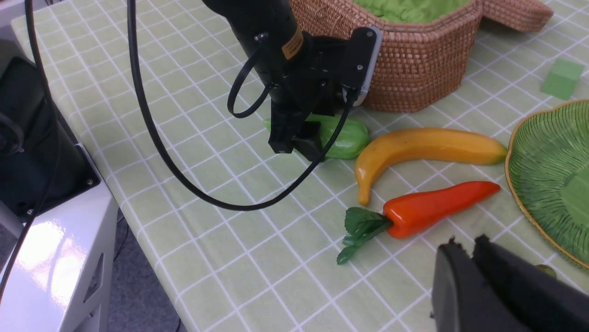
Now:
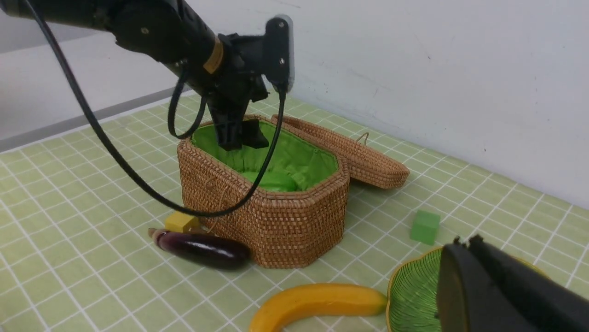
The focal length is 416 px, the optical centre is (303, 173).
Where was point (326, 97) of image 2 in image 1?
out of view
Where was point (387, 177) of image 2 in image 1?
[526, 16]
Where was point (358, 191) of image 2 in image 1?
[483, 36]
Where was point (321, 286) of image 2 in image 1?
[434, 130]
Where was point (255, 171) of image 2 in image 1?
[367, 6]
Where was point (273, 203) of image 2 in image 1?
[391, 35]
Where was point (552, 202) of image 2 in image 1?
out of view
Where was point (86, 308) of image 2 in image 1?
[203, 131]
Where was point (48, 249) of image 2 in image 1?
[165, 77]
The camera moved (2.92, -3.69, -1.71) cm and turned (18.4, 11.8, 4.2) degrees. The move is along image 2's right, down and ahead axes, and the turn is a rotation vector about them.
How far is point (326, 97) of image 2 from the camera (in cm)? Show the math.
Match in image 1: out of view, so can't triangulate
Depth: about 106.0 cm
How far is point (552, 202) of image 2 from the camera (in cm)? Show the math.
Match in image 1: out of view, so can't triangulate
Depth: about 74.5 cm
